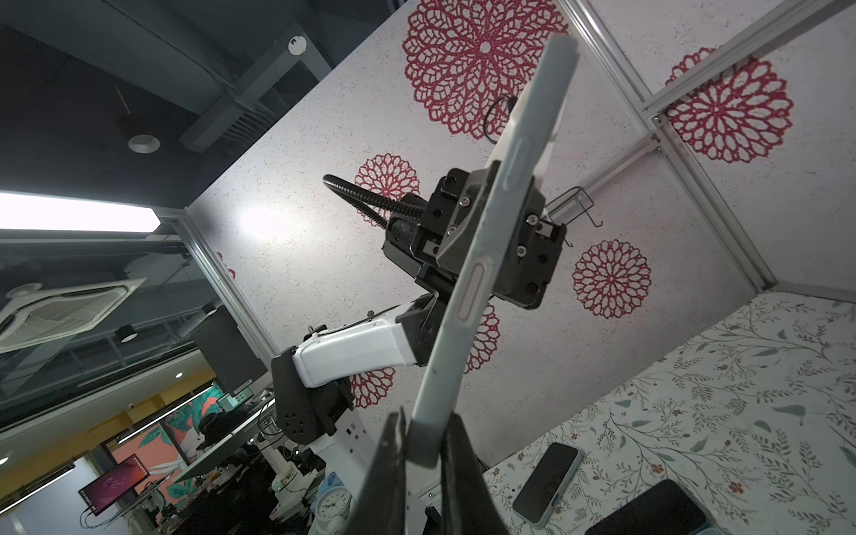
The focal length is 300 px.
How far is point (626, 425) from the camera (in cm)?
54.2
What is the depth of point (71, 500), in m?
2.265
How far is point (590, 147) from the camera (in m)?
0.673
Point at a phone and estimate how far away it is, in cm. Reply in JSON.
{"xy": [548, 482], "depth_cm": 53.5}
